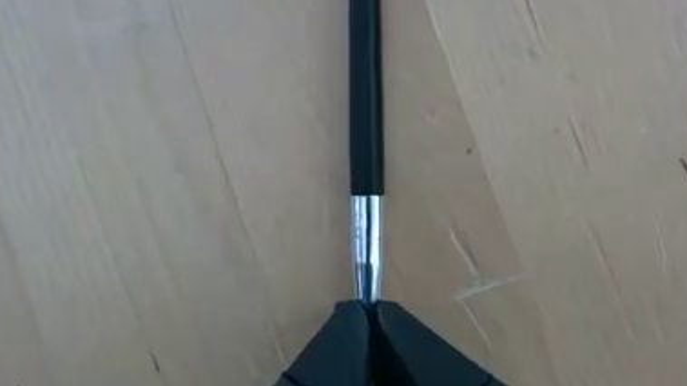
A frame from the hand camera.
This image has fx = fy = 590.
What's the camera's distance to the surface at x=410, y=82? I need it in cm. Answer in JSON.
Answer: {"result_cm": 9.0}
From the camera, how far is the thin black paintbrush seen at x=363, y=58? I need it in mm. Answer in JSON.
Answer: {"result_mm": 90}
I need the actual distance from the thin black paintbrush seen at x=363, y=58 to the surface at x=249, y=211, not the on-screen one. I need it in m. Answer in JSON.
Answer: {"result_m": 0.029}
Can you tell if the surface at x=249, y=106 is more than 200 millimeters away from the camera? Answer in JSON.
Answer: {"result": false}
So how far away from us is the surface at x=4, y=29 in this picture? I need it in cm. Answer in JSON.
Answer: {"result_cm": 9.1}
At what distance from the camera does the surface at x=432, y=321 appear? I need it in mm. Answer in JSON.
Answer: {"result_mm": 89}
